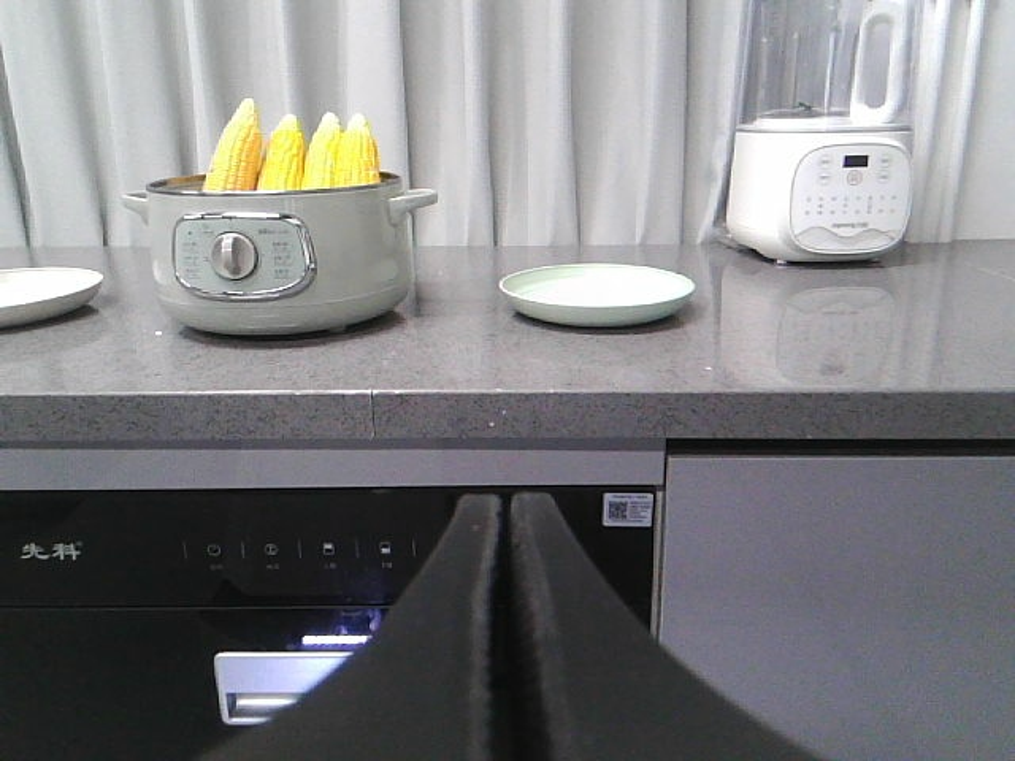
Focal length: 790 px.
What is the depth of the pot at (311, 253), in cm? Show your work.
Actual size: about 23.6 cm
Edge pixels: (151, 255), (412, 253)
Size in pixels = sqrt((412 - 151)^2 + (255 - 253)^2) = 261 px
Distance = focal length * actual size / size in pixels = 790 * 23.6 / 261 = 71.4 cm
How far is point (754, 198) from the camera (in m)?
1.033
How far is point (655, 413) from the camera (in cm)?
59.7
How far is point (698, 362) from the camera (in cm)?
65.5
